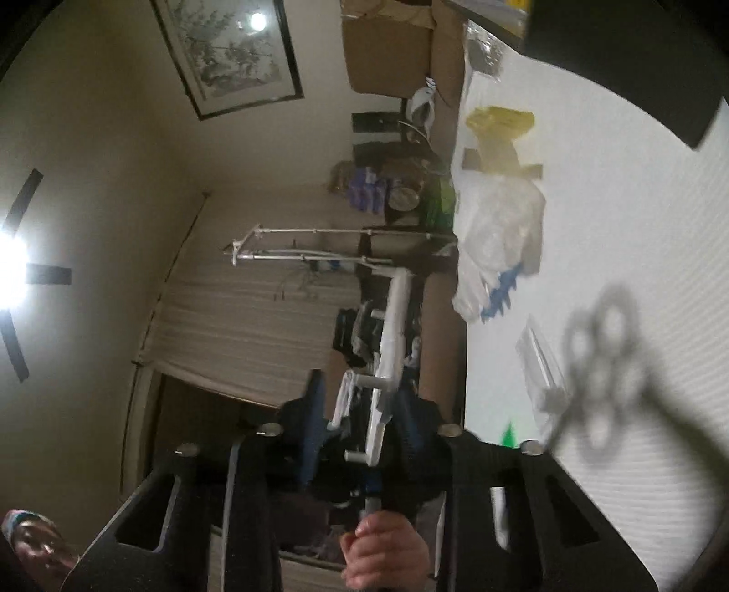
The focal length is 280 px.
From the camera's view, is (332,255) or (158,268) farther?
(158,268)

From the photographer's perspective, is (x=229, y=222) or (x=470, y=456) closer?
(x=470, y=456)

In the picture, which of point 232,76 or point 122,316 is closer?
point 232,76

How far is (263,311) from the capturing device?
1.881m

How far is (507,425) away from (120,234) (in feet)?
8.253

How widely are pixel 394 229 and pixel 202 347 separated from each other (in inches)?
60.41

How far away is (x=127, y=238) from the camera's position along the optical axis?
1.642 meters

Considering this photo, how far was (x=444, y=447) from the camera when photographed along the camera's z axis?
7.4cm

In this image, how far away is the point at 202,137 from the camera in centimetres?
190.7

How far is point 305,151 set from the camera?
2057 millimetres

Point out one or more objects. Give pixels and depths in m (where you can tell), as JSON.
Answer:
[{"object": "yellow packet", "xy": [499, 132], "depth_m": 0.265}, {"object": "clear plastic bag", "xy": [497, 246]}, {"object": "clear sleeve", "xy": [542, 360]}]

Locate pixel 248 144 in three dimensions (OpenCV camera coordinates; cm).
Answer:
(-94.8, -135.4, 200.7)

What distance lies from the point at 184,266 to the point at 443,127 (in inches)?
86.95

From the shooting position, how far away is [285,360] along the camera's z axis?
68.51 inches

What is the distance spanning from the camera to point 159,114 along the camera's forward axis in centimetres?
160.3

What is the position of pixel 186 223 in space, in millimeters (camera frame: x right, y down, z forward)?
(-1682, -769, 2308)

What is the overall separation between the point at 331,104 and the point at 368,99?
0.914 feet

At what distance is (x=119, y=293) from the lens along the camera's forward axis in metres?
1.594
